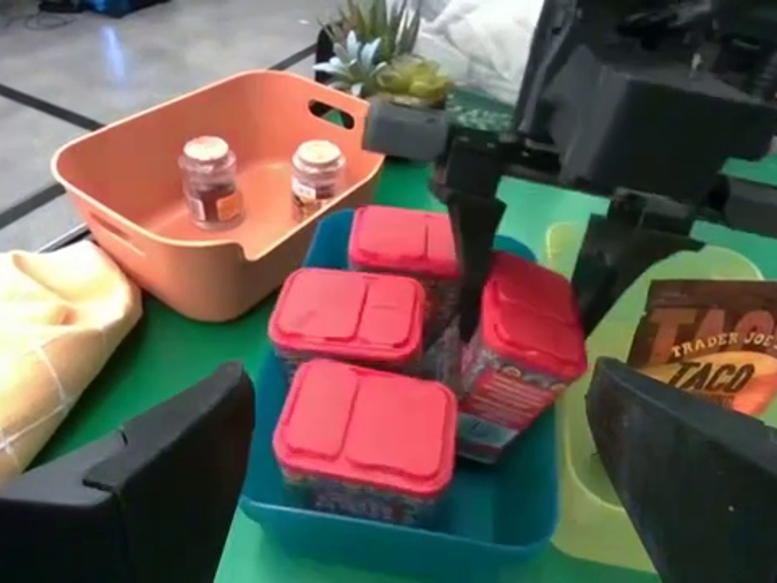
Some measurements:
> Suppose you drive the end effector forward by 50mm. Would you still come up short of the blue bin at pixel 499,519?
yep
> Robot: what's my move to the pink-lidded spice tin at pixel 365,429 in my own frame, on all axes in mm?
left by 13mm; down by 57mm; forward by 69mm
> From the fingertips, how far forward (along the gripper axis) is the brown packet in mm?
109mm
> what's the in-plane offset to the spiky green plant at pixel 384,26 from the tool tip's line
Use mm.
left by 1mm; up by 122mm
> Tell me how much farther the gripper must advance to line up with the spiky green plant at pixel 384,26. Use mm.
413mm
> In the image from the wrist camera, what shift lines the gripper up on the blue bin in mm?
right by 50mm; down by 129mm
